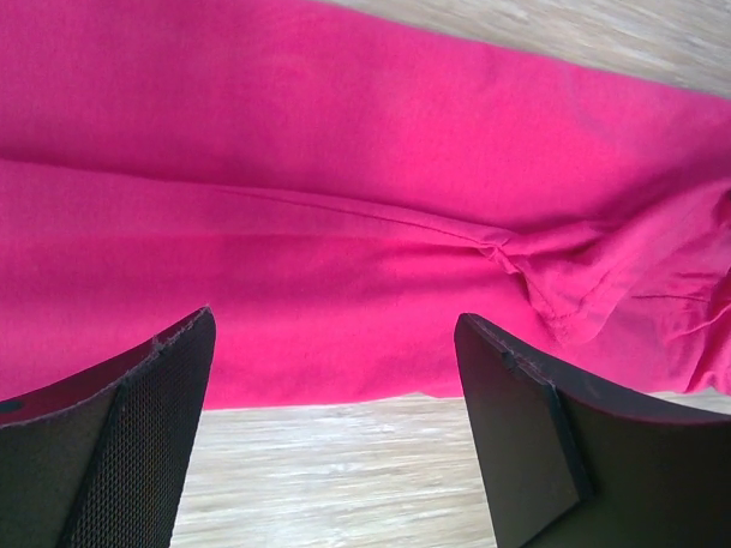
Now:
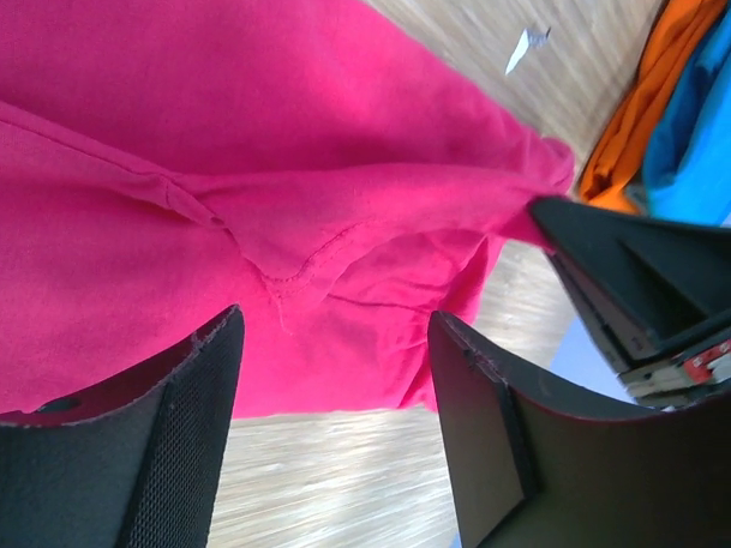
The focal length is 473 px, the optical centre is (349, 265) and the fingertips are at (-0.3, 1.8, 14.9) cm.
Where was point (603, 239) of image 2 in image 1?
out of view
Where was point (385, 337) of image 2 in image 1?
[663, 324]
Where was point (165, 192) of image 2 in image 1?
[492, 256]
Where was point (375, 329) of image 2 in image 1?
[651, 318]
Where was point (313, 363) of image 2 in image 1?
[606, 348]
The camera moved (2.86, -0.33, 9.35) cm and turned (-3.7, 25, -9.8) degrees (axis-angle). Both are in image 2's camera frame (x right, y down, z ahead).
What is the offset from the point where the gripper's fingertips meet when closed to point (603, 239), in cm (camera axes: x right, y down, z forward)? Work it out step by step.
Same point in image 1: out of view, so can't triangulate
Estimated depth ≈ 19.6 cm
Right of the camera = (x − centre x) × depth ÷ focal length = (603 − 349) × 19.6 ÷ 473 = 10.5 cm
Down from the camera = (y − centre y) × depth ÷ focal length = (239 − 265) × 19.6 ÷ 473 = -1.1 cm
From the fingertips = (right, down, depth) − fingertips = (10.5, -1.1, 19.6) − (-0.3, 1.8, 14.9) = (10.8, -2.9, 4.7) cm
Between the fingers? no
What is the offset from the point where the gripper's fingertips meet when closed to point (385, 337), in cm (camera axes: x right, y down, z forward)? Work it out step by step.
Same point in image 1: (663, 324)
Lens distortion: small, but the shift is too small to rely on once the turn is undone
Estimated depth ≈ 26.4 cm
Right of the camera = (x − centre x) × depth ÷ focal length = (385 − 349) × 26.4 ÷ 473 = 2.0 cm
Down from the camera = (y − centre y) × depth ÷ focal length = (337 − 265) × 26.4 ÷ 473 = 4.0 cm
From the fingertips = (right, down, depth) − fingertips = (2.0, 4.0, 26.4) − (-0.3, 1.8, 14.9) = (2.3, 2.2, 11.5) cm
Between the fingers? no
